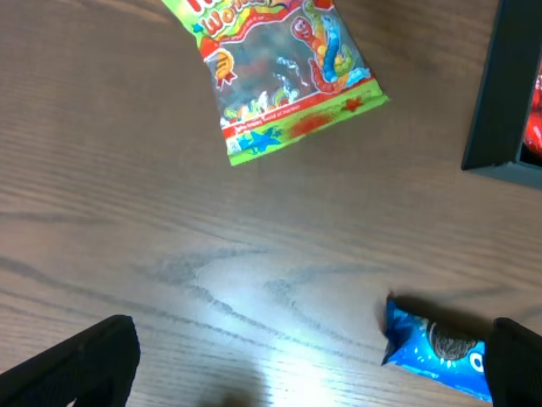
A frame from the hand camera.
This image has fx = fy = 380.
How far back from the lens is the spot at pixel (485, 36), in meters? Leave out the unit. 0.320
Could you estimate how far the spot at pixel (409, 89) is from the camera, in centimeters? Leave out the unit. 32.6
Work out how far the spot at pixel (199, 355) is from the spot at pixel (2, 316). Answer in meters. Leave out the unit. 0.176
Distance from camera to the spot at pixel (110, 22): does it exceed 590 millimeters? Nope.
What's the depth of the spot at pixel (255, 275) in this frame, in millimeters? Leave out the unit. 339
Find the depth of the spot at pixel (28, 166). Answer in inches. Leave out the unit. 13.8
